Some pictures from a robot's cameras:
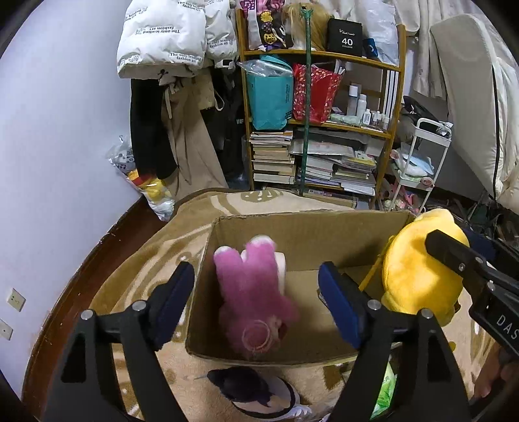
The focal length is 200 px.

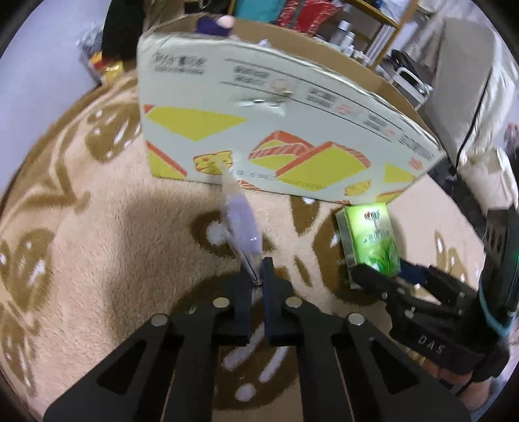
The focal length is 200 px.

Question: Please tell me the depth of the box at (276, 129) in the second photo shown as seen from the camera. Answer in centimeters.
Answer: 10.8 centimeters

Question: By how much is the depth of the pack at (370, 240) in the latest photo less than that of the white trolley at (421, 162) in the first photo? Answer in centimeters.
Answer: 49.8 centimeters

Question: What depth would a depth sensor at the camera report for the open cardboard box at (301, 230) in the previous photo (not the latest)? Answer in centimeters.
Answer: 22.0 centimeters

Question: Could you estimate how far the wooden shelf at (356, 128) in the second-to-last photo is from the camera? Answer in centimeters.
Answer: 74.1 centimeters

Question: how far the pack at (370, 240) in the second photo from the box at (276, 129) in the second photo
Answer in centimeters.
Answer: 12.4 centimeters

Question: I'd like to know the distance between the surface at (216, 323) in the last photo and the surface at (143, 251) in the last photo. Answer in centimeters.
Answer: 8.5 centimeters

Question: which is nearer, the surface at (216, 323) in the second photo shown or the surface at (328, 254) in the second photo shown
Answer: The surface at (216, 323) in the second photo shown

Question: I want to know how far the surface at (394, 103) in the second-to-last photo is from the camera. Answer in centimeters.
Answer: 69.3 centimeters

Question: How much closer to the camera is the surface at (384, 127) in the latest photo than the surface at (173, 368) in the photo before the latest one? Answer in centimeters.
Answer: 7.5 centimeters

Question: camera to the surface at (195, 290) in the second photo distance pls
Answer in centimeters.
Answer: 12.3 centimeters

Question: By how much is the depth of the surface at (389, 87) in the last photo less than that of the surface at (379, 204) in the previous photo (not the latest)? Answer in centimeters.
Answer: 74.9 centimeters

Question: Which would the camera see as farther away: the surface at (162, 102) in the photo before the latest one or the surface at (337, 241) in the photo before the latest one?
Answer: The surface at (162, 102) in the photo before the latest one

